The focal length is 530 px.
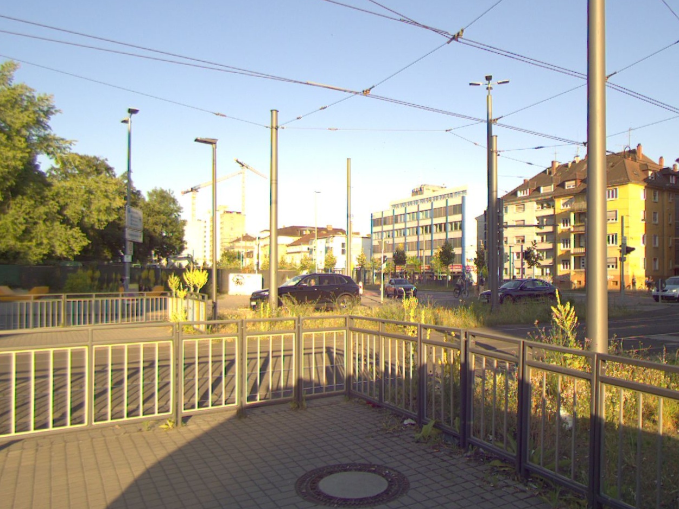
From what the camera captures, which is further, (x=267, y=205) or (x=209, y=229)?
(x=267, y=205)

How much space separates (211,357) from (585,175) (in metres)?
6.49

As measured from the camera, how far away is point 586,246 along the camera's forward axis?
6.70 metres

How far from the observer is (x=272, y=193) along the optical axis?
17.0 m

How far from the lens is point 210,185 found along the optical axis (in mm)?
13663

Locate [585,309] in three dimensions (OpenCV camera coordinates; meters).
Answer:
(3.20, 0.68, 6.68)

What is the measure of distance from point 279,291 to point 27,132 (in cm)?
5146

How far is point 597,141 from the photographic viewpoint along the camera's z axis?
22.0 feet

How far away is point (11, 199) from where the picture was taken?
2061 inches

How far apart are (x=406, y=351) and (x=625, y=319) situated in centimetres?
1242

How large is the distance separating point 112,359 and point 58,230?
51.6 meters

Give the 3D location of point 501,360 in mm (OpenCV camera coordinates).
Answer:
(2649, 1656, 8463)

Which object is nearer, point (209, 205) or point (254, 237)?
point (209, 205)

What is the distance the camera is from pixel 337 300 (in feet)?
63.6

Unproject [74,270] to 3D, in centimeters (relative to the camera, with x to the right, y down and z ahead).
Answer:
(-1834, 111, 3926)

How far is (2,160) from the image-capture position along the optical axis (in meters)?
49.4

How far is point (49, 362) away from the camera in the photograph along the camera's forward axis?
893cm

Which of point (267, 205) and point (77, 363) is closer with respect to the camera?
point (77, 363)

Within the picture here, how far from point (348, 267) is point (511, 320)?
3227 centimetres

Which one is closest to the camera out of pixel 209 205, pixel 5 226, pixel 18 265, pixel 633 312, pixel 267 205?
pixel 209 205

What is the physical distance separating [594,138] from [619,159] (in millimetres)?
80625

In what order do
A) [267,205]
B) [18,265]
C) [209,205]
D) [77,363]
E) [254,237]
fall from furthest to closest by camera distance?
[18,265]
[254,237]
[267,205]
[209,205]
[77,363]

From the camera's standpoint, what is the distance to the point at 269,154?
1695 cm
